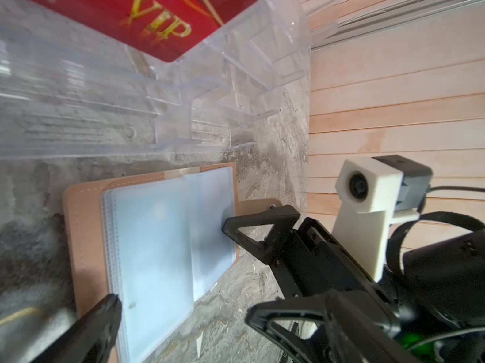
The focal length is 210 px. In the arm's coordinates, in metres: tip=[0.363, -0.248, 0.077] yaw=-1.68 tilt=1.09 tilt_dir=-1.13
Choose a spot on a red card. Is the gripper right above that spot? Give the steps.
Red card: pixel (162, 24)
Going straight down, the gripper lands at: (144, 274)
Offset right in the image ~ -0.025 m (measured parallel to the ground, though from here the point appears right of the landing spot)
Offset up in the image ~ 0.110 m
Image right, in the arm's axes = (cos(yaw), sin(yaw)) = (cos(-1.68), sin(-1.68)) = (-0.109, -0.994)
Image up, in the arm's axes = (-sin(yaw), cos(yaw)) = (0.994, -0.109)
Move = offset right * image right + offset up * image up = -0.025 * (-0.109, -0.994) + 0.110 * (0.994, -0.109) = (0.112, 0.013) m
Goal = tip + move = (0.363, -0.248) + (0.112, 0.013) = (0.475, -0.235) m
Distance to move = sqrt(0.112**2 + 0.013**2) = 0.113 m
Lined up (within 0.02 m)? 0.113 >= 0.02, so no
